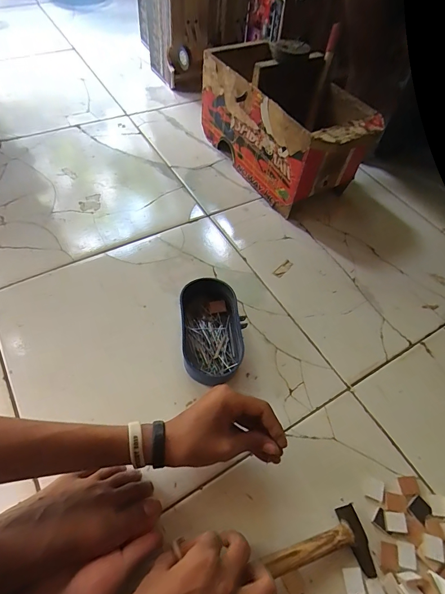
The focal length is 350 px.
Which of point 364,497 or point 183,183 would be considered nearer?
point 364,497

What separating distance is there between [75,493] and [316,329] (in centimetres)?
38.3

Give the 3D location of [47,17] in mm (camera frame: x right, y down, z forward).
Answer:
(-574, -916, 1148)

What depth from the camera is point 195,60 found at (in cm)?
90.2

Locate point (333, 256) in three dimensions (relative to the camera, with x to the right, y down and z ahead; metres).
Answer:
(0.203, -0.074, 0.642)

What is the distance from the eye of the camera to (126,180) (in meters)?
0.71

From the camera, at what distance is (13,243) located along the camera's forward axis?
0.60 m

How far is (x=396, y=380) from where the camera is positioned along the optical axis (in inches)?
19.89

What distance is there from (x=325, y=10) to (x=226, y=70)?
30.5 cm

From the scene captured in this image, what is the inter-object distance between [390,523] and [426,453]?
10.5 cm

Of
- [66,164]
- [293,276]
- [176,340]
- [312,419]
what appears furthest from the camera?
[66,164]

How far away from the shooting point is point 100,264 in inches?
22.96

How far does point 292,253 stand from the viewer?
2.085 feet

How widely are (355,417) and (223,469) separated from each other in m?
0.19

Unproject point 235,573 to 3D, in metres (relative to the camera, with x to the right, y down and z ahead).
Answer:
(0.011, 0.235, 0.297)

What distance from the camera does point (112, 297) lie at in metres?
0.55

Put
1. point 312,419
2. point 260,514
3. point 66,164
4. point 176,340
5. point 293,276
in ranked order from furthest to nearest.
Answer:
point 66,164
point 293,276
point 176,340
point 312,419
point 260,514

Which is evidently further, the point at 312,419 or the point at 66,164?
the point at 66,164

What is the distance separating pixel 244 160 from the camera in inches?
28.76

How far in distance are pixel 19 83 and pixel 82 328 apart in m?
0.75

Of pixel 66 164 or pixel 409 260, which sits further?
pixel 66 164

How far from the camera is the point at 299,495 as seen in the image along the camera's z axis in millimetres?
414

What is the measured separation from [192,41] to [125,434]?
89.7 centimetres
